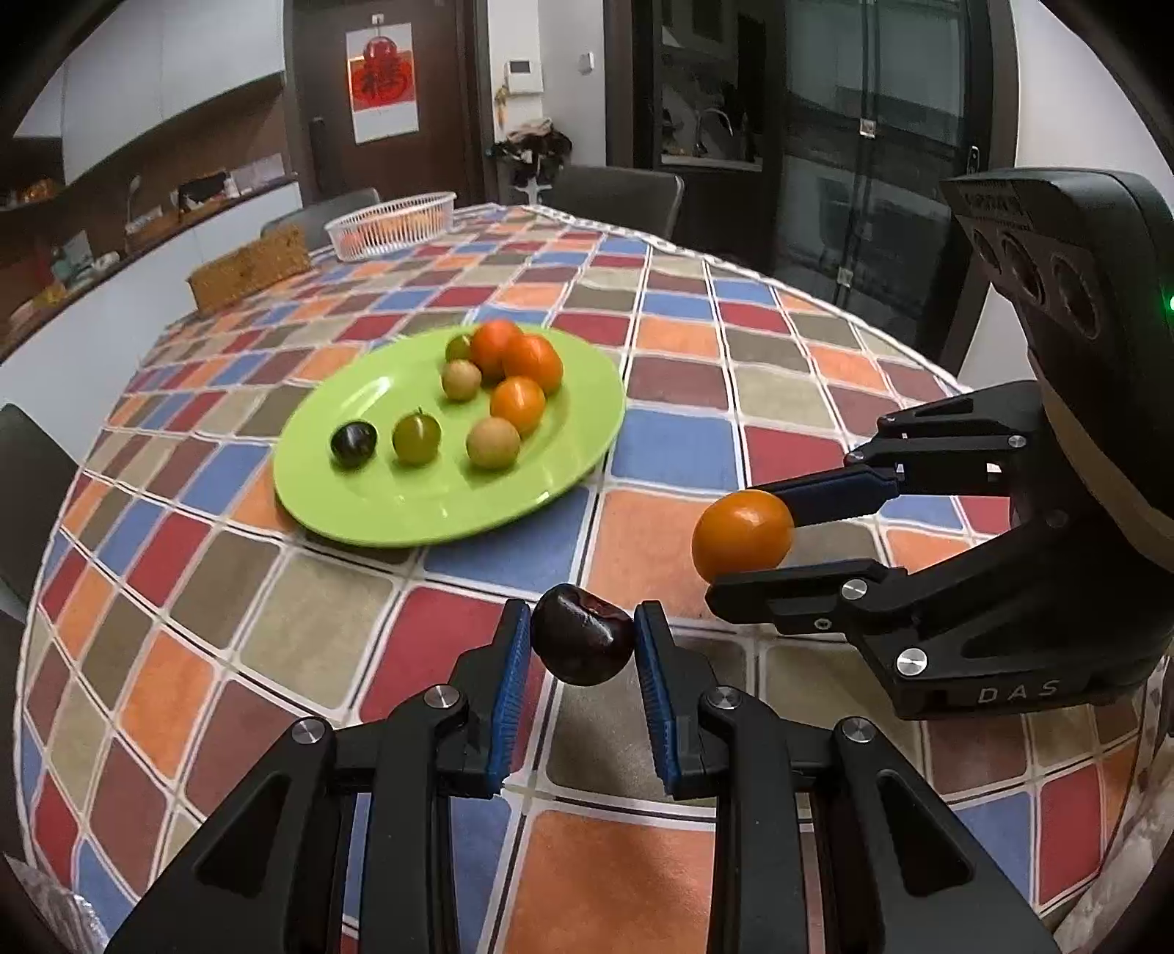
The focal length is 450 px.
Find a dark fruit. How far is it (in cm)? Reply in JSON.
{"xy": [580, 637], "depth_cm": 11.4}
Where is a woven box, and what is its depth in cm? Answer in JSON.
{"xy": [279, 256], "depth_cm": 62.5}
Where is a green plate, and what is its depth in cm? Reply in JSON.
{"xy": [385, 501], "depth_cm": 21.6}
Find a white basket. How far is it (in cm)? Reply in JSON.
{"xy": [376, 230], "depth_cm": 64.6}
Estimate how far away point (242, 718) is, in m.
0.14
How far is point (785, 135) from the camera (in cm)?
96.7
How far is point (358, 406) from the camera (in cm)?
28.1
